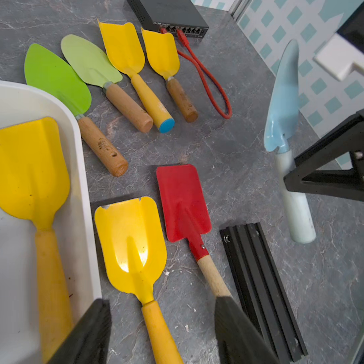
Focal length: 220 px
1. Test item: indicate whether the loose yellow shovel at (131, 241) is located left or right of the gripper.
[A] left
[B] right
[A]
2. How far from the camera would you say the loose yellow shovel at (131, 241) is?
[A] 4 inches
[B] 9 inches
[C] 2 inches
[B]
